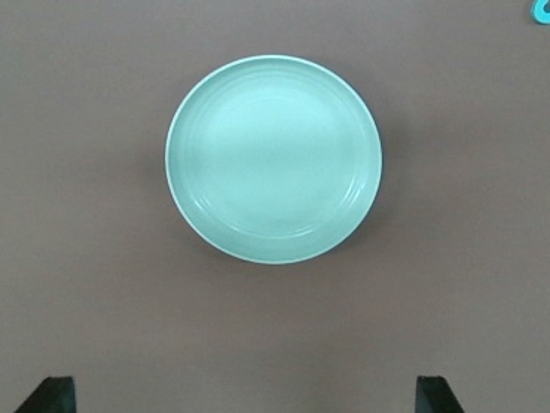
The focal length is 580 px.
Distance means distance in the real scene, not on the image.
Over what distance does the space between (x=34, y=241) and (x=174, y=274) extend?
0.145m

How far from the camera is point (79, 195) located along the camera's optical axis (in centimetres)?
57.1

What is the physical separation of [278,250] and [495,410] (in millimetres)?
306

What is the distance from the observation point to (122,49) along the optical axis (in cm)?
52.4

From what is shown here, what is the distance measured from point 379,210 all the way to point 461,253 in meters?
0.095

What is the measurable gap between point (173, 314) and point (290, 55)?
0.292 metres

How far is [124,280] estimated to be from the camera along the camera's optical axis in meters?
0.600

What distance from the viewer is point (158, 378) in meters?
0.636

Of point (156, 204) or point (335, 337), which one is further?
point (335, 337)

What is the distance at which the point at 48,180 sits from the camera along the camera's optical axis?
1.863ft

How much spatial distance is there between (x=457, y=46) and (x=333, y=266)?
0.243 metres

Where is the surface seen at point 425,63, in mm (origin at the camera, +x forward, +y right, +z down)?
(518, 138, -132)

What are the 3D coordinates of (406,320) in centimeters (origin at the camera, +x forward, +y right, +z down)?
(60.3, 13.6, 11.7)

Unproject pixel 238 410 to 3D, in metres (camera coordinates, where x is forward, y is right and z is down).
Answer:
(0.646, -0.040, 0.223)

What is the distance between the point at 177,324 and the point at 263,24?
31.9cm

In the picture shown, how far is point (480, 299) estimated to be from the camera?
0.592 meters

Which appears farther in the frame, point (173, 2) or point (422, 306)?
point (422, 306)

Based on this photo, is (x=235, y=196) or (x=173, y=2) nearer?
(x=173, y=2)

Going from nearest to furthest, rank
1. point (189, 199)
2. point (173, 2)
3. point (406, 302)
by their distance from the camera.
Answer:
point (173, 2) → point (189, 199) → point (406, 302)

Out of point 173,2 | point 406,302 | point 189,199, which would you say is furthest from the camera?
point 406,302

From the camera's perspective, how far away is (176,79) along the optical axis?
0.531m

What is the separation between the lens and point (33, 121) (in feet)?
1.800

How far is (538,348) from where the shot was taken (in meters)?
0.608
